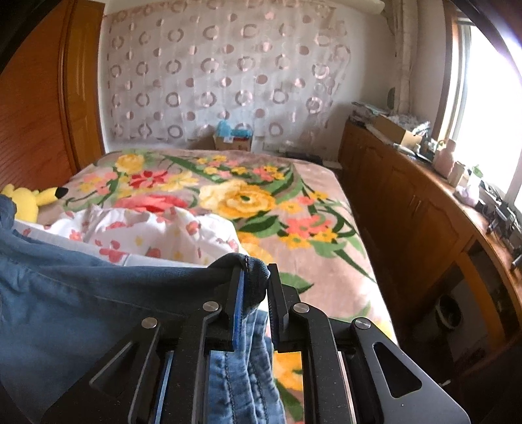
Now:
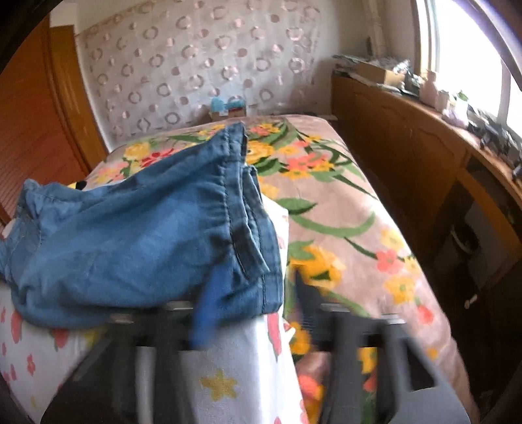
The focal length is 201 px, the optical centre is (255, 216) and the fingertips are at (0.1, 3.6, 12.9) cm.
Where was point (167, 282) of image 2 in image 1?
out of view
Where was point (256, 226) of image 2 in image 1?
[263, 412]
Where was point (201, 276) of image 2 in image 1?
out of view
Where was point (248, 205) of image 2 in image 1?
[255, 376]
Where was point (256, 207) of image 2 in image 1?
[264, 383]
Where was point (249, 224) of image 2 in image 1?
[255, 411]
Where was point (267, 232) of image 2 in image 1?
[275, 421]
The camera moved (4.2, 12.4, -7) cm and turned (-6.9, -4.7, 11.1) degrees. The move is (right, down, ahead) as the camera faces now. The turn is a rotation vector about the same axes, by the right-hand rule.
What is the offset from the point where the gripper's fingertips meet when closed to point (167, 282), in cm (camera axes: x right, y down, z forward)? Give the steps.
In image 1: out of view, so can't triangulate
Depth by eye: about 13.7 cm
Right of the camera: about -6.7 cm
Down from the camera: about 5.1 cm
Offset = (right, down, depth) - fingertips = (-6.7, 5.1, 13.7) - (0.1, 3.6, 12.9) = (-6.8, 1.5, 0.8) cm
Would closing now pinch that exact spot? no
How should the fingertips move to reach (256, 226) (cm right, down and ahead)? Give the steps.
In image 1: (263, 412)
Lens distortion: too large to triangulate
Depth by eye: about 18.2 cm
Right of the camera = (x - centre x) * depth / focal length = (256 - 255) * 18.2 / 201 = 0.1 cm
Down from the camera = (y - centre y) * depth / focal length = (226 - 216) * 18.2 / 201 = 0.9 cm
Offset = (right, down, depth) - fingertips = (0.1, 0.9, 18.2) - (0.1, 3.6, 12.9) = (0.0, -2.7, 5.3) cm
Would closing now pinch that exact spot? no
